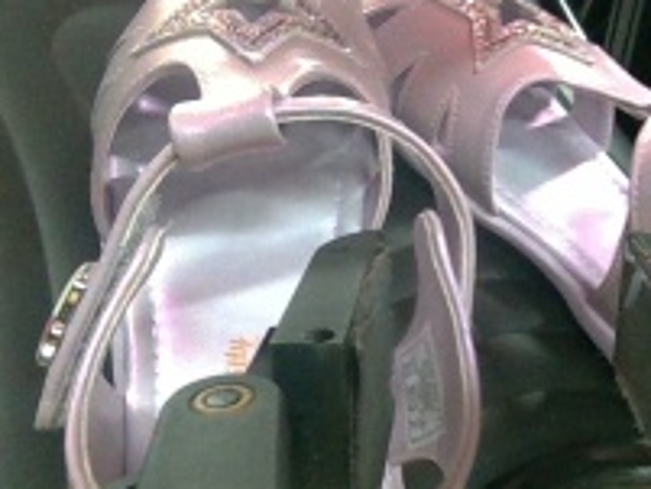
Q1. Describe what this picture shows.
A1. A close-up of a pair of shiny pale pink-lilac sandals with glittery decorations on a dark surface, with dark gripper parts in front of them.

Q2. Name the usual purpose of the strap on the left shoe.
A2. Holding the shoe on the foot

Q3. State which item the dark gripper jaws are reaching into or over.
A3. The dark gripper jaws are at the open back of the left sandal.

Q4. is the lilac sandals at x=325, y=221 behind the point at x=315, y=370 depth-wise
A4. yes

Q5. Along the viewing direction, how far away is the point at x=118, y=254?
A5. 97 millimeters

